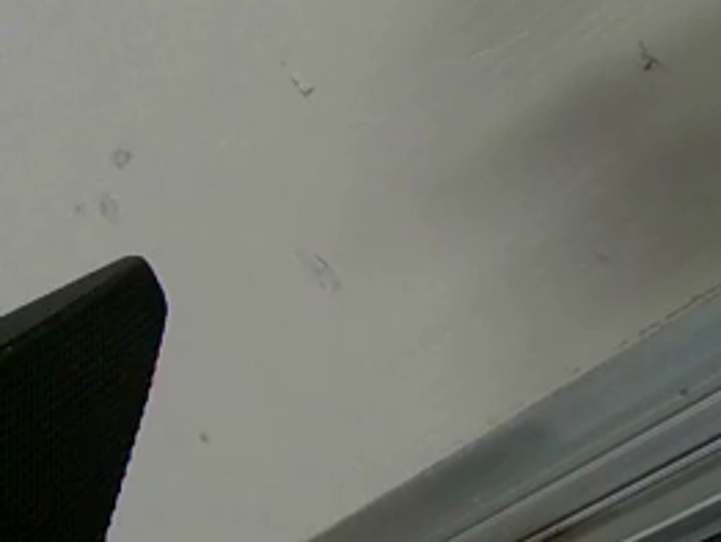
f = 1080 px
Operator: How far is the spot at pixel (x=81, y=166) located from the spot at pixel (x=166, y=350) in inches?
Robot: From the spot at pixel (x=81, y=166) to the spot at pixel (x=166, y=350) it is 2.0 in.
Operator: distance from camera to the spot at pixel (x=81, y=166) in inches?
Robot: From the viewpoint of this photo, the spot at pixel (x=81, y=166) is 10.1 in away.
Operator: The spot at pixel (x=94, y=72) vs the spot at pixel (x=372, y=482), which is nearer the lens?
Robot: Looking at the spot at pixel (x=94, y=72) and the spot at pixel (x=372, y=482), what sits nearer the lens is the spot at pixel (x=94, y=72).
Operator: How far is the spot at pixel (x=372, y=482) from the spot at pixel (x=507, y=304) in inches?
Robot: Straight-line distance, the spot at pixel (x=372, y=482) to the spot at pixel (x=507, y=304): 2.8 in.
Operator: how far away is the spot at pixel (x=430, y=345) from the spot at pixel (x=94, y=72)
(Unit: inches)
Robot: A straight line from the spot at pixel (x=94, y=72) to the spot at pixel (x=430, y=345) would be 3.8 in long.
Operator: How far into the scene is the spot at pixel (x=430, y=345), counting from the camera in inches?
Robot: The distance between the lens and the spot at pixel (x=430, y=345) is 10.0 in.
Operator: am i right that the spot at pixel (x=507, y=304) is further from camera than the spot at pixel (x=166, y=350)
Robot: nope
